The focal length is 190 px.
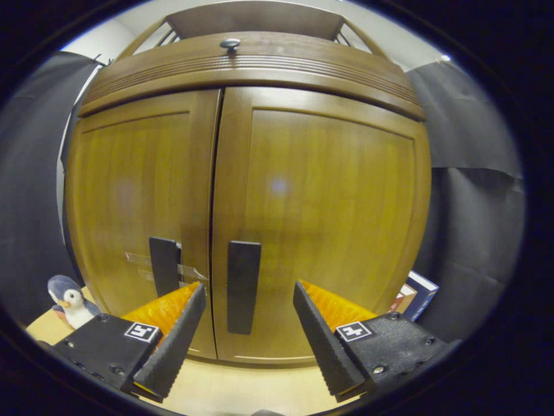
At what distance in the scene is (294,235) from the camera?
20.7cm

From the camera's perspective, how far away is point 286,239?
0.207m

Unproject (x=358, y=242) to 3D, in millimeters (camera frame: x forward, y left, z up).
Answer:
(219, -107, -50)

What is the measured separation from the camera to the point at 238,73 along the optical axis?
0.532ft

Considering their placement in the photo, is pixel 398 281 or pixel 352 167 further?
pixel 398 281

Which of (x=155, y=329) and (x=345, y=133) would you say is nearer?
(x=155, y=329)

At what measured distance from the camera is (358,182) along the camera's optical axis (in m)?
0.204

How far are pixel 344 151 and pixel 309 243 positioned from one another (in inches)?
5.05

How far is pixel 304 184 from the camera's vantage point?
0.198m

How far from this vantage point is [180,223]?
0.194 metres

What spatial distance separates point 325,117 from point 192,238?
0.742ft

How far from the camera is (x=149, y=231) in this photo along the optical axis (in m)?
0.192

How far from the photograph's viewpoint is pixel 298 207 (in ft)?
0.662

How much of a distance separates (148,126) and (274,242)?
9.00 inches

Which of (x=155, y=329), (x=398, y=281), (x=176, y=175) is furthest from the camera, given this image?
(x=398, y=281)

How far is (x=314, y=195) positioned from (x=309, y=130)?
8.2cm

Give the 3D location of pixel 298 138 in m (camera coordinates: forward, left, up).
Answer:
(0.188, -0.025, 0.086)
